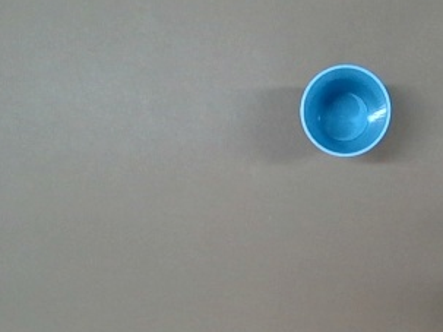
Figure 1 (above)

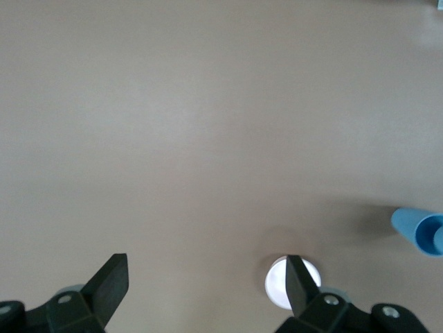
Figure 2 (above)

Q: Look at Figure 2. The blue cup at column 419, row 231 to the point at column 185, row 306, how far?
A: Around 545 millimeters.
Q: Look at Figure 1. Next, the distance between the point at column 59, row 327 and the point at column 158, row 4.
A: Somewhere around 387 millimeters.
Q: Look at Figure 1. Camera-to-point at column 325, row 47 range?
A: It's about 621 millimeters away.
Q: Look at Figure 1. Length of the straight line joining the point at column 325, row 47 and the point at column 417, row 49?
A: My estimate is 100 millimeters.
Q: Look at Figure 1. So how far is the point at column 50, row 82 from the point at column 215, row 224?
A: The distance is about 239 millimeters.
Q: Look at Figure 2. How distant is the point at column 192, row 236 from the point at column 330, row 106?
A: approx 434 millimeters
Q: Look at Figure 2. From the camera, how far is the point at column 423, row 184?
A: Maybe 592 millimeters.
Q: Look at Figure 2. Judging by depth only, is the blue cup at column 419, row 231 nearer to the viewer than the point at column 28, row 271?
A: Yes
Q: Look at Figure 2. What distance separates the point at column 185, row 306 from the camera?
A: That's 667 millimeters.
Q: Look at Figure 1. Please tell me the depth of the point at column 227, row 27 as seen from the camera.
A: Depth: 640 millimeters.
